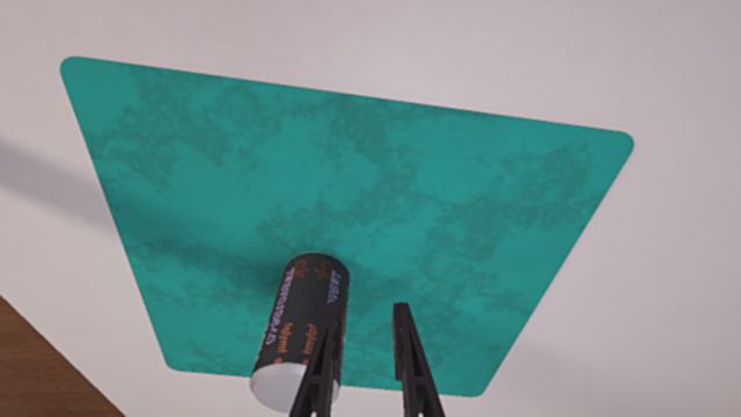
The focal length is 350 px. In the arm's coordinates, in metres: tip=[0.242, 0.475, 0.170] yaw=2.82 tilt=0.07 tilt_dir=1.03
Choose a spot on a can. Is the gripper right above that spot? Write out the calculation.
Can: at (296, 327)
Spot straight below the gripper: (374, 126)
Offset right in the image ~ -0.055 m
Offset up in the image ~ -0.124 m
Image right, in the arm's axes = (cos(yaw), sin(yaw)) = (cos(2.82), sin(2.82)) = (-0.949, 0.316)
Image up, in the arm's axes = (-sin(yaw), cos(yaw)) = (-0.316, -0.949)
Move = offset right * image right + offset up * image up = -0.055 * (-0.949, 0.316) + (-0.124) * (-0.316, -0.949) = (0.091, 0.100) m
Goal = tip + move = (0.242, 0.475) + (0.091, 0.100) = (0.333, 0.575) m
Length of the move = sqrt(0.091**2 + 0.100**2) = 0.135 m
Lined up (within 0.02 m)? 0.135 >= 0.02, so no
